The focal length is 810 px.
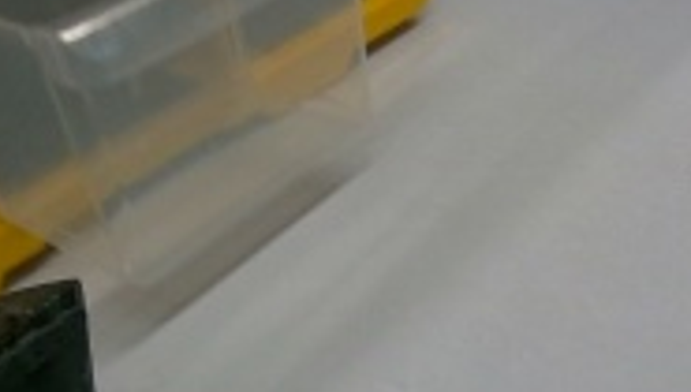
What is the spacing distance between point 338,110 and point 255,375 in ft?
0.333

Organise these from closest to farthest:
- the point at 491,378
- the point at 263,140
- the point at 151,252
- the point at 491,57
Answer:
the point at 491,378 < the point at 151,252 < the point at 263,140 < the point at 491,57

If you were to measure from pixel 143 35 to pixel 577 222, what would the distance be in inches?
6.15

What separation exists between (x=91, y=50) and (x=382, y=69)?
21.8cm

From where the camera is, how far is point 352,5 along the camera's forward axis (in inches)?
10.97

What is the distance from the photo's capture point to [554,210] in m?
0.286

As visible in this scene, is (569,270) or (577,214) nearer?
(569,270)

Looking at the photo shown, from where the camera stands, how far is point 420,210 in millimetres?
297

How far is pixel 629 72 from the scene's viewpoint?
36.4 centimetres

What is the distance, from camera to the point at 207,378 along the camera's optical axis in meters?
0.241

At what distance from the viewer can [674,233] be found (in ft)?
0.877

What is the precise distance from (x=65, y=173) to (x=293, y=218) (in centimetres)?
9.8

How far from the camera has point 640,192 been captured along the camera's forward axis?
289 mm

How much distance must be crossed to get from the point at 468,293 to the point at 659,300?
59mm

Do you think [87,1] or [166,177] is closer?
[166,177]

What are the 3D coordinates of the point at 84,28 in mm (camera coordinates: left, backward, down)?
(59, -195, -37)

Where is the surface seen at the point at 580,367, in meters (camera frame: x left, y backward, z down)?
(-0.067, -0.223, 0.049)

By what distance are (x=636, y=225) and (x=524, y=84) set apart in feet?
0.376

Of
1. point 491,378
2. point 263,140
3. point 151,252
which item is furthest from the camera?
point 263,140

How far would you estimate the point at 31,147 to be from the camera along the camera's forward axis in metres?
0.230

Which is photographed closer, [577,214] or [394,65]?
[577,214]

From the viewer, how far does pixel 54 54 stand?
0.635 ft

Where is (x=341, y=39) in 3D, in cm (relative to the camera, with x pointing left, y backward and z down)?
(0.0, -28.1, -5.2)
